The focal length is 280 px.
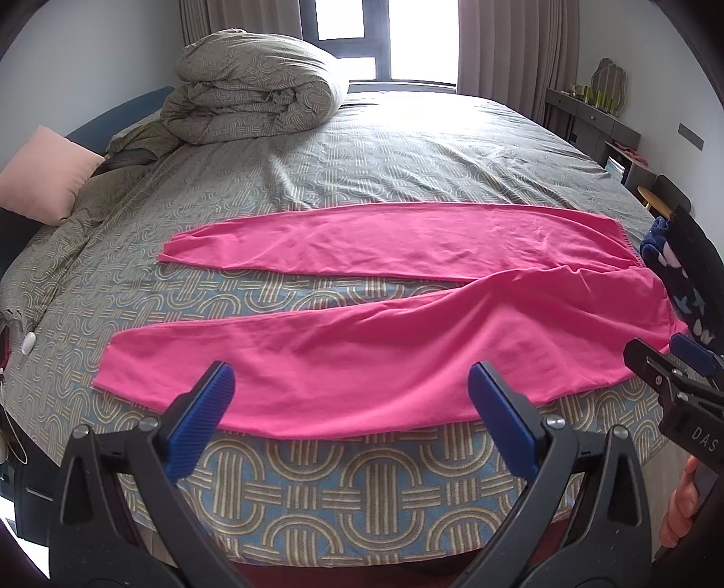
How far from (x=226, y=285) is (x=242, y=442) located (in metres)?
0.214

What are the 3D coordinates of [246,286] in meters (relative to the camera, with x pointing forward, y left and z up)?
(0.342, 0.136, 0.004)

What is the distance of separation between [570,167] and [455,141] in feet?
1.187

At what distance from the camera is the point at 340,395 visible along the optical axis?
227mm

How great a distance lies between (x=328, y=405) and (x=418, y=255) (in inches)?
8.40

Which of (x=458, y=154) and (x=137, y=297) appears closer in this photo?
(x=137, y=297)

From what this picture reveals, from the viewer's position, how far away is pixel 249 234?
16.42 inches

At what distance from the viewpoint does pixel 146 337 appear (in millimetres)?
280

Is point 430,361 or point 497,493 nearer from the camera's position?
point 497,493

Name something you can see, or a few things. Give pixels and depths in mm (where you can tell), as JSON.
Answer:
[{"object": "pink pillow", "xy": [41, 172]}, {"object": "bed", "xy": [362, 489], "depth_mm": 174}, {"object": "rolled duvet", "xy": [254, 95], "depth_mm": 670}]

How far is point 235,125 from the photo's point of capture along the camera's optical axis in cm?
72.5

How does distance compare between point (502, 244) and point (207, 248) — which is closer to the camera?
point (502, 244)

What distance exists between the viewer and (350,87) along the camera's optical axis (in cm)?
177.8

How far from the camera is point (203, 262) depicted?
0.380 metres

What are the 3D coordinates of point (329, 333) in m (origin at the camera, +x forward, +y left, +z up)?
(0.276, 0.023, -0.044)

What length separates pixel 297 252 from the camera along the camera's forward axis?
1.214 ft

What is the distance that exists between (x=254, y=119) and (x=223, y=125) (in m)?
0.116

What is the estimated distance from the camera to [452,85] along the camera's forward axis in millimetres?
1790
